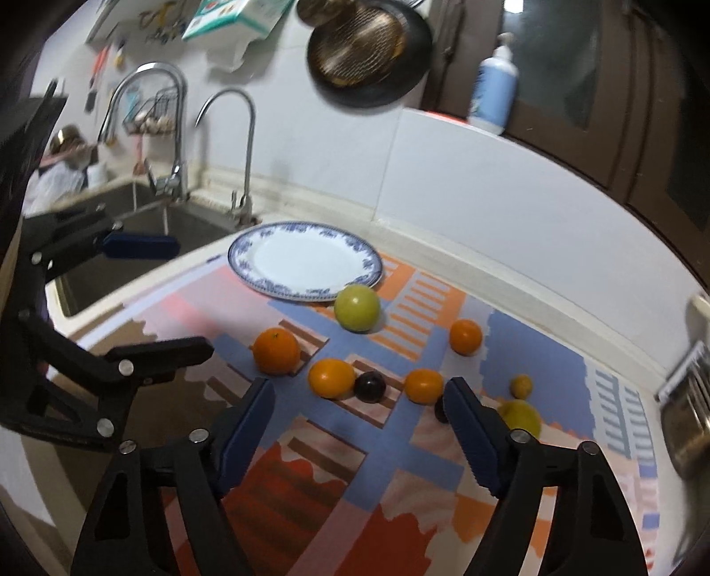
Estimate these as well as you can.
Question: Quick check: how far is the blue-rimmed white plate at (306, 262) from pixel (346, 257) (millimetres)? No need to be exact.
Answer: Approximately 64 mm

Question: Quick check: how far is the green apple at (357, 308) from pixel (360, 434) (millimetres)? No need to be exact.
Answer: Approximately 122 mm

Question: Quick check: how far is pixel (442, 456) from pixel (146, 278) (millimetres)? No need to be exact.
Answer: Approximately 392 mm

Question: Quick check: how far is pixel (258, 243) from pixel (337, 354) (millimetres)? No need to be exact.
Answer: Approximately 231 mm

